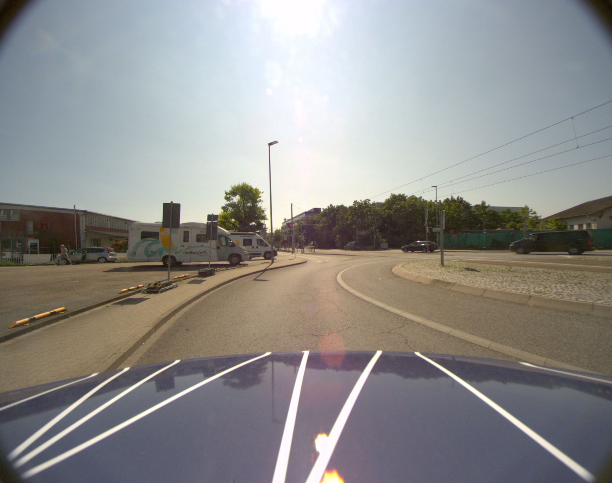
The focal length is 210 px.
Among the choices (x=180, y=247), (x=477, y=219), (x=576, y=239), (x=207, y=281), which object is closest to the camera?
(x=207, y=281)

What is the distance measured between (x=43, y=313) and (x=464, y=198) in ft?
205

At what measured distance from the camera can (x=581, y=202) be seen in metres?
40.5

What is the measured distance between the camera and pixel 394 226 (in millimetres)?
47086

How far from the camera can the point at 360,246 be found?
40.6 meters

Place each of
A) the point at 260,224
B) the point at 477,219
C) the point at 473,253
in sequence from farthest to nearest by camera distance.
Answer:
the point at 477,219
the point at 260,224
the point at 473,253

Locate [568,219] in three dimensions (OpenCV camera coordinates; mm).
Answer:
(40057, -3721, 32937)

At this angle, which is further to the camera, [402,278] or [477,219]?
[477,219]

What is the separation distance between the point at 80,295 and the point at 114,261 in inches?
737

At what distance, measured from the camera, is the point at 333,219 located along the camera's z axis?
6596cm

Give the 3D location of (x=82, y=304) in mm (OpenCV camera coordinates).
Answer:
(-5766, 1549, 5522)

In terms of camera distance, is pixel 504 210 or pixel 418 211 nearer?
pixel 418 211

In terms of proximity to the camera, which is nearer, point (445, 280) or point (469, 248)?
point (445, 280)

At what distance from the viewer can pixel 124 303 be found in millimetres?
6030

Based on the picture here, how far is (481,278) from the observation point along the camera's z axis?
23.4 feet

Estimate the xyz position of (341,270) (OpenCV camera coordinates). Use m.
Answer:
(1.92, 1.48, 12.07)

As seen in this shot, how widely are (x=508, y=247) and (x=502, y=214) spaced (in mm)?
37322

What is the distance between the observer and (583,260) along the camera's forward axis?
1292 centimetres

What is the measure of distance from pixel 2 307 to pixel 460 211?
188 ft

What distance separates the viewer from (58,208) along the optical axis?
109 ft

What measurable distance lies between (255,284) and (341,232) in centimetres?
4657

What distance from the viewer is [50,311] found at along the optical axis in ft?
16.1

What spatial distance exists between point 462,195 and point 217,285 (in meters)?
61.2
